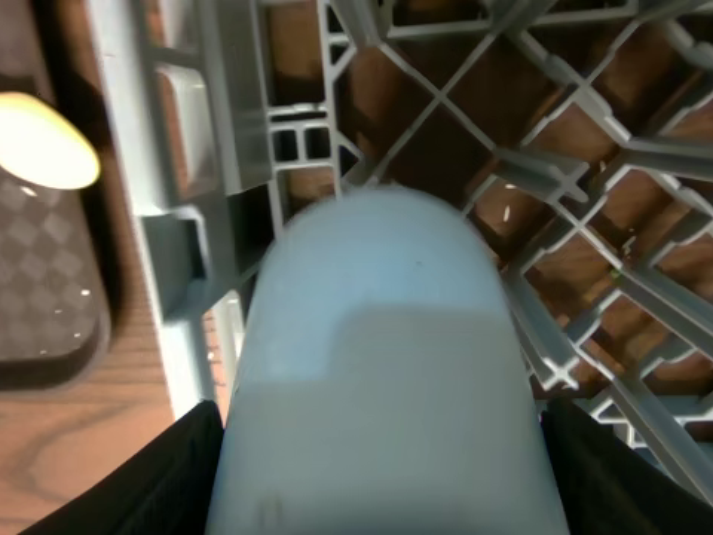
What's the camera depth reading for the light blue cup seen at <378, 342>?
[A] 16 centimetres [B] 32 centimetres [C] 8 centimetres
[C] 8 centimetres
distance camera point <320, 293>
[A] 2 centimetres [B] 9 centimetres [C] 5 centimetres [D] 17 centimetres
[B] 9 centimetres
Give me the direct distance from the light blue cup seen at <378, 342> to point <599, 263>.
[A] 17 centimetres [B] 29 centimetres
[A] 17 centimetres
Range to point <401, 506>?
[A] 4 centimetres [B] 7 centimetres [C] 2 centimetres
[B] 7 centimetres
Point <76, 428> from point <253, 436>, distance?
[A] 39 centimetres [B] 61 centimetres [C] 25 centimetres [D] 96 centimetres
[C] 25 centimetres
